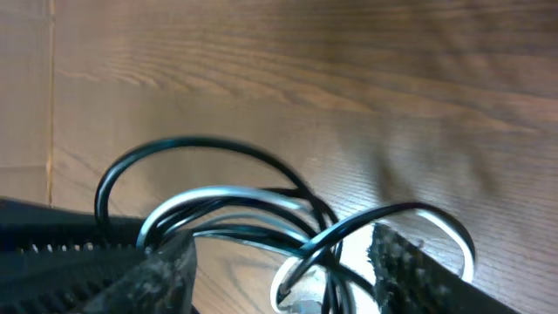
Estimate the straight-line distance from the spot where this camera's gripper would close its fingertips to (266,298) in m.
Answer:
0.272

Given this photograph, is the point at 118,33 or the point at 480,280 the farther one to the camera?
the point at 118,33

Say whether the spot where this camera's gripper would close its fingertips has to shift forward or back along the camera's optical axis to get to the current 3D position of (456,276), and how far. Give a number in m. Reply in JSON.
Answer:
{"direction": "back", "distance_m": 0.029}

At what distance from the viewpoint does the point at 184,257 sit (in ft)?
0.287

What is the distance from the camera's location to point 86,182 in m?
0.630

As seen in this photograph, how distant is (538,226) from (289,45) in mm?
252

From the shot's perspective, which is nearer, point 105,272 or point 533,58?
point 105,272

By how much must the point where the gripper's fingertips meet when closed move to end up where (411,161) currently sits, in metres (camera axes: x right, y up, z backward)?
(0.110, 0.030, -0.136)

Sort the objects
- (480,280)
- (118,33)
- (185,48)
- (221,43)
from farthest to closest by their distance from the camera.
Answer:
(118,33) → (185,48) → (221,43) → (480,280)

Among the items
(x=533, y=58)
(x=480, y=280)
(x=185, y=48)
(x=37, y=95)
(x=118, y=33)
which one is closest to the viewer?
(x=533, y=58)

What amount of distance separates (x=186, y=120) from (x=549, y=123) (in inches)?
14.94

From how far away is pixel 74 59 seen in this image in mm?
642

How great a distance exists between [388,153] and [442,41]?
0.309 ft

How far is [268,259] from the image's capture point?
326 mm

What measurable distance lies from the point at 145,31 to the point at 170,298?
0.486m

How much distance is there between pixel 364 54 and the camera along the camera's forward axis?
24.9 cm

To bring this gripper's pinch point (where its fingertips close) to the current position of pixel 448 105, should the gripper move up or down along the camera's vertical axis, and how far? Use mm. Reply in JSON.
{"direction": "up", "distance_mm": 73}

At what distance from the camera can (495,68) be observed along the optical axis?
19.5 centimetres

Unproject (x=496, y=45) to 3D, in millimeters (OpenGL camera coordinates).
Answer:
(153, 76, -194)

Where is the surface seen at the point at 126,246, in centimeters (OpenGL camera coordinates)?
(-6.4, -3.9, -12.1)

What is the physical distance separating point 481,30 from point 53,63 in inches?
35.66

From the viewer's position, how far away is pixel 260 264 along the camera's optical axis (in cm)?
33.4

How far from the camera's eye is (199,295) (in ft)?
1.335

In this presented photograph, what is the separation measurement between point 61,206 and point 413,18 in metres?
0.886

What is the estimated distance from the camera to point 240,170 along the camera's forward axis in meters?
0.345

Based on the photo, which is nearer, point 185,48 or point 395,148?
point 395,148

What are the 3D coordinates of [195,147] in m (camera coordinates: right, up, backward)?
(-0.112, 0.011, -0.392)
